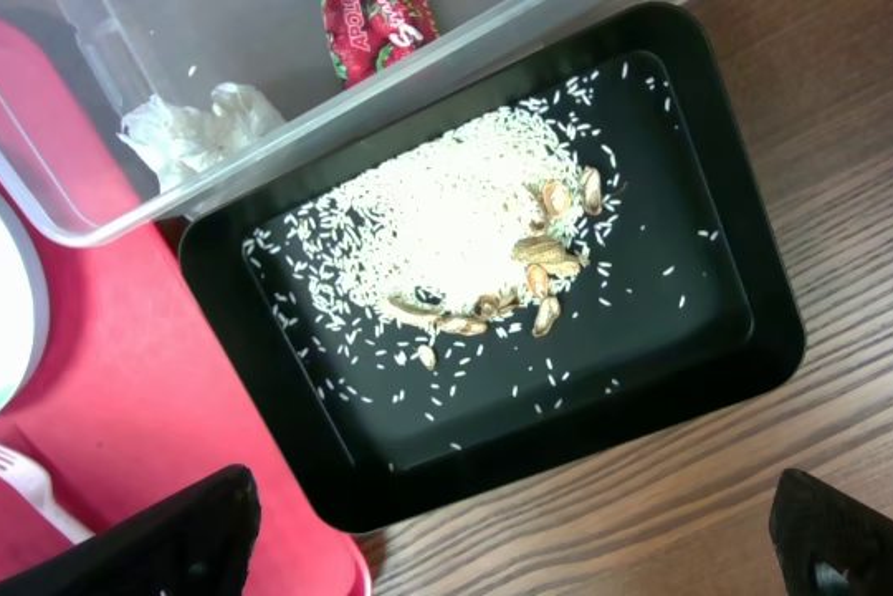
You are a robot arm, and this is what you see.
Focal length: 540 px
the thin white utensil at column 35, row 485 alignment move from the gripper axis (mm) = 306 left; 179 down
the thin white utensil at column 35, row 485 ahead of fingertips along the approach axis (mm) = 184
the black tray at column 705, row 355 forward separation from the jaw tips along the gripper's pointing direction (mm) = 184
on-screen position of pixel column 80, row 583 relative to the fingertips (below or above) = below
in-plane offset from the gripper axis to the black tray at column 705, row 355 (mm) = 104 right; 81 down
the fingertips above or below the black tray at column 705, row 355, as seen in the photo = below
